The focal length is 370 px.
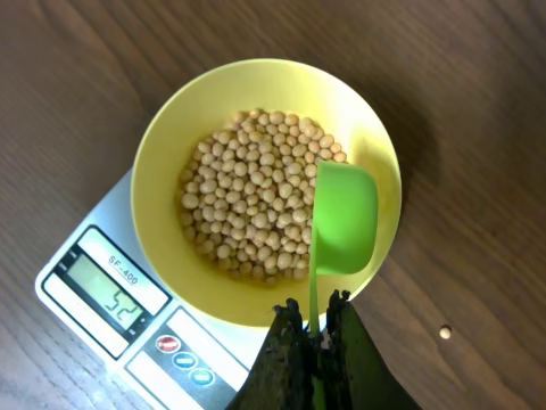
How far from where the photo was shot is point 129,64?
0.26 m

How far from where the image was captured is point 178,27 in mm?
256

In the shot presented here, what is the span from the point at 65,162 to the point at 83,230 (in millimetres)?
56

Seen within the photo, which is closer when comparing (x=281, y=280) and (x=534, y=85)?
(x=281, y=280)

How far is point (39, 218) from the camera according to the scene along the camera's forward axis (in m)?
0.26

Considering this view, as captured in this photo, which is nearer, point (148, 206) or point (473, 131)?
point (148, 206)

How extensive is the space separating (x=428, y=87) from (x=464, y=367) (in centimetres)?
18.9

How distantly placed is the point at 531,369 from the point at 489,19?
23.9cm

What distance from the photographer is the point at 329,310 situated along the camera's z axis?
0.276 ft

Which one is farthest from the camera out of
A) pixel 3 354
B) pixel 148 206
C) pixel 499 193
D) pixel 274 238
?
pixel 3 354

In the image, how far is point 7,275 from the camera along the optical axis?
26.0cm

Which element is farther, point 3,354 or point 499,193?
point 3,354

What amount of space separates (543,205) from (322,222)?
20.0 centimetres

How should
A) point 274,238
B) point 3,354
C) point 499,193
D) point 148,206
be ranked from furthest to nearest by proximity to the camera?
point 3,354 → point 499,193 → point 274,238 → point 148,206

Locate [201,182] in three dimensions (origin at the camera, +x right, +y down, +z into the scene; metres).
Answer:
(-0.037, -0.012, 0.198)

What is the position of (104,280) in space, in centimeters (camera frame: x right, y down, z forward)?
(-10.2, 4.6, 23.4)

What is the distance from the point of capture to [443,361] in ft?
0.77

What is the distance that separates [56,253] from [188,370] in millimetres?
109

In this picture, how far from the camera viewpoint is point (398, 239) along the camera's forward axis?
0.24 metres

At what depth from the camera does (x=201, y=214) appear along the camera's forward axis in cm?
19.6

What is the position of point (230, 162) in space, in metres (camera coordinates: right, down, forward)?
(-0.022, -0.022, 0.195)

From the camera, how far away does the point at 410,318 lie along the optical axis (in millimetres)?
238
